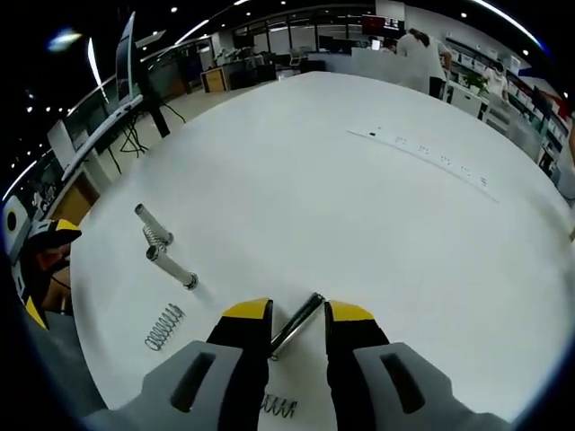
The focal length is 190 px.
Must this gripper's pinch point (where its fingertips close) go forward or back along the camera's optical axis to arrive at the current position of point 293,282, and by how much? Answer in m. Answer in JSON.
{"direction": "forward", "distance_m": 0.023}

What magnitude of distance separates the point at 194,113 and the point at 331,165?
384.3cm

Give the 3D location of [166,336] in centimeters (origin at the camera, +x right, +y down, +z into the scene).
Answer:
(-11.8, 10.7, 12.0)

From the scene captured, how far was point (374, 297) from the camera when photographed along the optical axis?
0.133 m

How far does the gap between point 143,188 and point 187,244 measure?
202 mm

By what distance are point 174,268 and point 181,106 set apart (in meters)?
5.430

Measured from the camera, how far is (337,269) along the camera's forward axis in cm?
15.2

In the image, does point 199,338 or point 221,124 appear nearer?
point 199,338

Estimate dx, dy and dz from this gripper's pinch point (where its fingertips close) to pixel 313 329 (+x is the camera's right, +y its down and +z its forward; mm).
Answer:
(9, 20, -2)

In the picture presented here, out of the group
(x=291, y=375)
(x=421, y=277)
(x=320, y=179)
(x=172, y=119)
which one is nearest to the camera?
(x=291, y=375)

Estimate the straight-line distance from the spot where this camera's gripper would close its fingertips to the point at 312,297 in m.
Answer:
0.012

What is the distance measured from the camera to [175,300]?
143mm

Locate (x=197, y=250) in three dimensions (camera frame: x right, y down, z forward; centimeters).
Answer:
(-10.0, 3.2, 17.5)

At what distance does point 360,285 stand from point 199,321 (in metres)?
0.139

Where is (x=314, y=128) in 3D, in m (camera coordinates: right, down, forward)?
(0.033, -0.160, 0.307)

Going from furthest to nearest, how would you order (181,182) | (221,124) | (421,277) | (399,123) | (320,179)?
(221,124) → (399,123) → (181,182) → (320,179) → (421,277)

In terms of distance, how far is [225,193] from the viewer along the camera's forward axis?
0.732 ft

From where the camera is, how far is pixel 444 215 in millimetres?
171

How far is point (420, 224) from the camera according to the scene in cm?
16.9

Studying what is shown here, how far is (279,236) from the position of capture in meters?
0.178

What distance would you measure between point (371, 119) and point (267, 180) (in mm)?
262

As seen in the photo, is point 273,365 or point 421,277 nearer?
point 273,365

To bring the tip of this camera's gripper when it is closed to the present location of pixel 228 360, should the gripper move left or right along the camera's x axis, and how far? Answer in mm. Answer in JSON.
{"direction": "left", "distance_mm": 28}

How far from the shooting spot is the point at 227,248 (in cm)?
17.5

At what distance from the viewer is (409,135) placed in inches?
11.20

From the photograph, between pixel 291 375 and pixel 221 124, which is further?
pixel 221 124

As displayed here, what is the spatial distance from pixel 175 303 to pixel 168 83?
6834 millimetres
